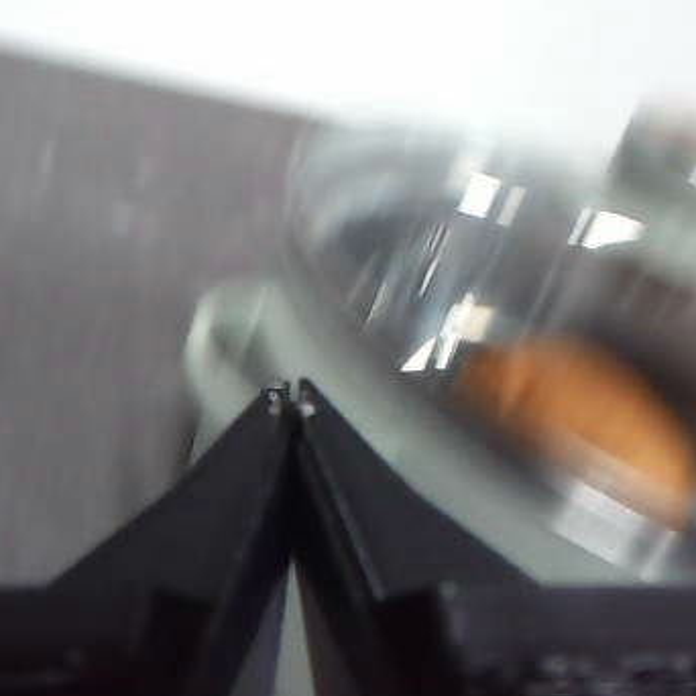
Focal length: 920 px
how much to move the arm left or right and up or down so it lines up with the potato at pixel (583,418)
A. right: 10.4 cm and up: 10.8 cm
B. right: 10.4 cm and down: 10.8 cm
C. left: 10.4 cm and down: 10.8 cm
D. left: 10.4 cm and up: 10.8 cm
B.

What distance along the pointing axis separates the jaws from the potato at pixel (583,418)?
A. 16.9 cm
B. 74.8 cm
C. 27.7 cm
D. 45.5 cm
A.

